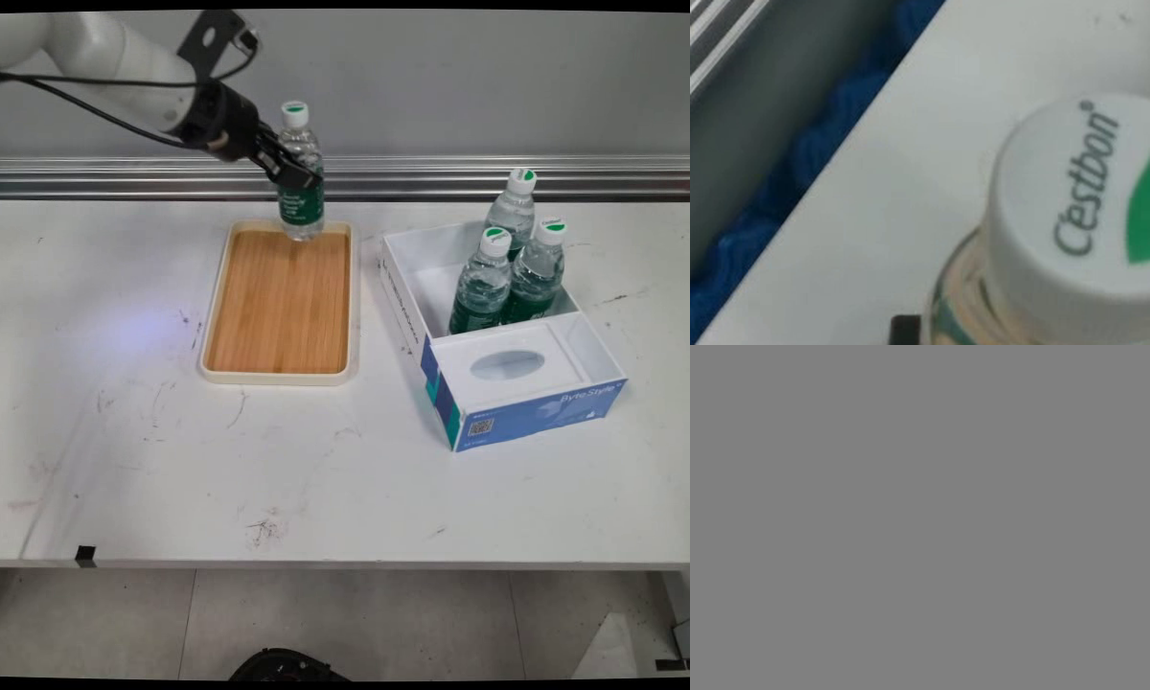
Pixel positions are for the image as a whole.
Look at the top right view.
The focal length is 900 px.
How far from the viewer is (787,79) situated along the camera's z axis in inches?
26.61

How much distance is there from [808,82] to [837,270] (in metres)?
0.359

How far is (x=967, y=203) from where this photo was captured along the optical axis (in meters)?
0.392

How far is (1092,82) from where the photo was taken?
0.427 m

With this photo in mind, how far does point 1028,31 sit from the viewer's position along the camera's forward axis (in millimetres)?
446

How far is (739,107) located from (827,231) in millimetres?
267

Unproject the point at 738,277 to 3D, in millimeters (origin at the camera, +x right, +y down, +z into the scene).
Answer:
(-126, 73, 618)

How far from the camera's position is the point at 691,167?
602 millimetres

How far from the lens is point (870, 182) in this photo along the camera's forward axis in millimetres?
400

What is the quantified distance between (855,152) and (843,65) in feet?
1.171

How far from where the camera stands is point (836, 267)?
37.6cm

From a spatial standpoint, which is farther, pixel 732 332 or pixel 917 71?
pixel 917 71

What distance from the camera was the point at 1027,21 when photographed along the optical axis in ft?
1.475

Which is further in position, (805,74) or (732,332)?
(805,74)

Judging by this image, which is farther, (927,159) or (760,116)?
(760,116)

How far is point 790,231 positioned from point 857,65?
34.3 cm

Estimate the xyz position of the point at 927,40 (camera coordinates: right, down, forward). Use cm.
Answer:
(0.4, -6.5, 44.4)
